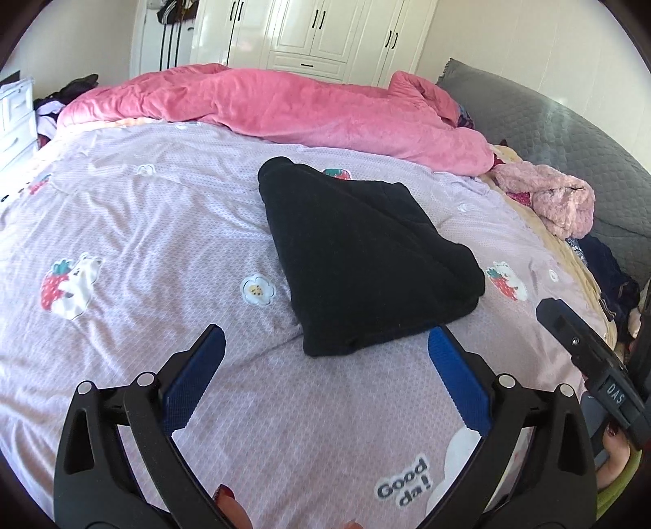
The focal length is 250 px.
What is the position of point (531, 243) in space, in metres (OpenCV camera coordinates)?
(0.480, -0.037, 0.438)

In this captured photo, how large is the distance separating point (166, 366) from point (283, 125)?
0.476 meters

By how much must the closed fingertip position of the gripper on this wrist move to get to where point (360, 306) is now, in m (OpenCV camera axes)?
(0.026, 0.000, 0.051)

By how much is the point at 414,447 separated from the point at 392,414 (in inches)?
1.35

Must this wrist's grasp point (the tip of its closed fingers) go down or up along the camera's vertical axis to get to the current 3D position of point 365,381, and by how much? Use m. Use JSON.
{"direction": "down", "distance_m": 0.063}

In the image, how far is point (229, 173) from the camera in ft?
1.131

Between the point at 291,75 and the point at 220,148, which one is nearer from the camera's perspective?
the point at 220,148

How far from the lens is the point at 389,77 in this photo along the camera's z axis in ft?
7.073

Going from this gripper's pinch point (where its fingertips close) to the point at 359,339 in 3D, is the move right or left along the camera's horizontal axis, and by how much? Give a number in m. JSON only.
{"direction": "right", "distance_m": 0.026}

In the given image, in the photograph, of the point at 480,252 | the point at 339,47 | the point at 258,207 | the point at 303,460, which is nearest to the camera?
the point at 303,460

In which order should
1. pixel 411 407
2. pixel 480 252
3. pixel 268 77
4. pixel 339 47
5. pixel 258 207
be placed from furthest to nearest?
pixel 339 47, pixel 268 77, pixel 480 252, pixel 258 207, pixel 411 407

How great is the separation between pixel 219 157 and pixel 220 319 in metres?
0.292

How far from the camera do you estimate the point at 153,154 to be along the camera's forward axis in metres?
0.335

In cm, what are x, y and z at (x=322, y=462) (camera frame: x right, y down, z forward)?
(-0.2, 13.8, 12.9)

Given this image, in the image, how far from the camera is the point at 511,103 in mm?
1025

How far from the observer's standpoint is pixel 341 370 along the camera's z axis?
0.619 feet

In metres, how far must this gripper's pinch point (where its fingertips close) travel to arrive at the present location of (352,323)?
0.052

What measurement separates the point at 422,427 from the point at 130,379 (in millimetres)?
229

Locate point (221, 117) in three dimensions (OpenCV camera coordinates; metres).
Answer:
(-0.227, -0.312, 0.454)

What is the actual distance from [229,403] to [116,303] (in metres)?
0.140

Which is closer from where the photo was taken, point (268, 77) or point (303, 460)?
point (303, 460)

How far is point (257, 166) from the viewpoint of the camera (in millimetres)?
375

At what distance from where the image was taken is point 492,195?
0.560m

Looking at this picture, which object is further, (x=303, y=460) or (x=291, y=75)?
(x=291, y=75)

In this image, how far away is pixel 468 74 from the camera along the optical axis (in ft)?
4.293

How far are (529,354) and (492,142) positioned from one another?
1.514 meters

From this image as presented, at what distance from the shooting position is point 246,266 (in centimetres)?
24.8
